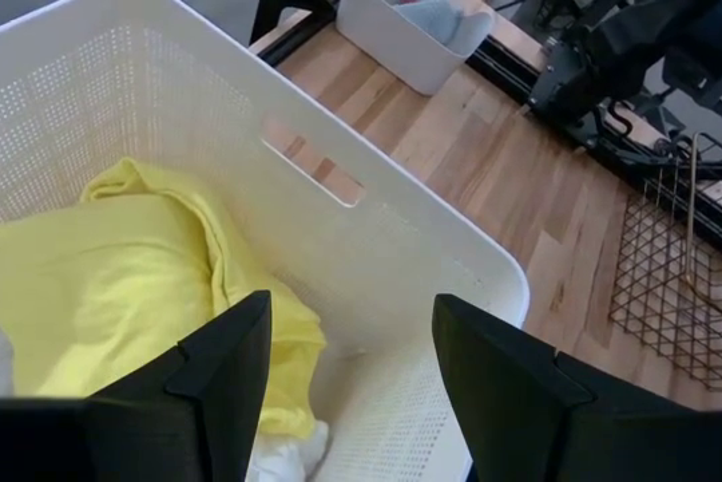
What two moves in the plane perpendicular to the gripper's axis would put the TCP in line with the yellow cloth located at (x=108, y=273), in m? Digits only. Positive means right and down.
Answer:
[-0.129, +0.044]
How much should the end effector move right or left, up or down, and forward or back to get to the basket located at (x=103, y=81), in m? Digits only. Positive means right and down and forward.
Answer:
[-0.150, -0.060, +0.204]
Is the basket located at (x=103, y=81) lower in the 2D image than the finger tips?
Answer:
no
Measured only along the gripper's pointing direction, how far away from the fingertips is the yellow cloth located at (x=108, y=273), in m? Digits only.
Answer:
0.129
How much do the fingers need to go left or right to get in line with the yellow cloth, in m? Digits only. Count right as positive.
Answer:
-0.129
